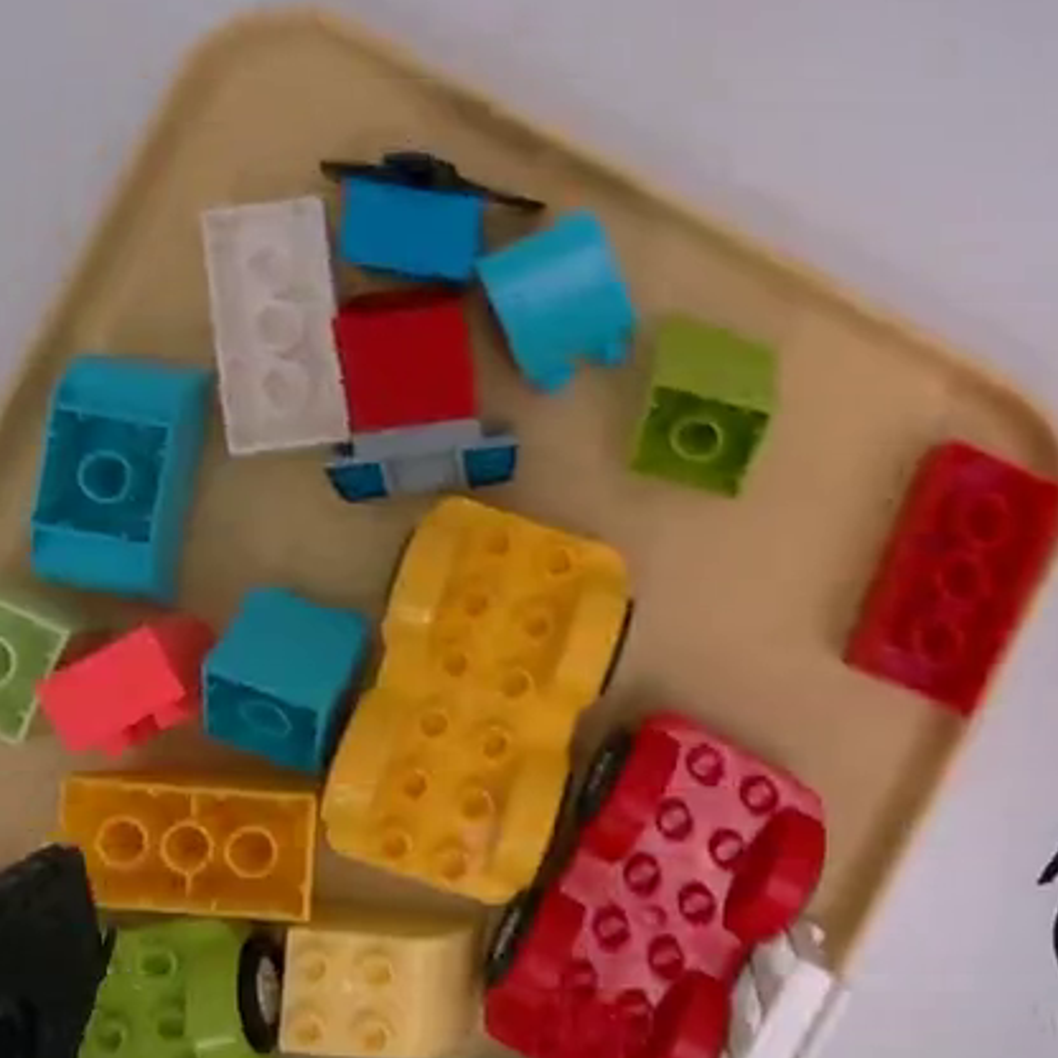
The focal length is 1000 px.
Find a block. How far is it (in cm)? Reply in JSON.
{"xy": [286, 665], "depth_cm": 24.5}
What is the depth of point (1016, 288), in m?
0.280
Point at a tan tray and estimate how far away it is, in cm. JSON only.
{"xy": [748, 583], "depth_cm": 27.5}
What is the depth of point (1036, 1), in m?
0.281
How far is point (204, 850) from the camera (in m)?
0.251
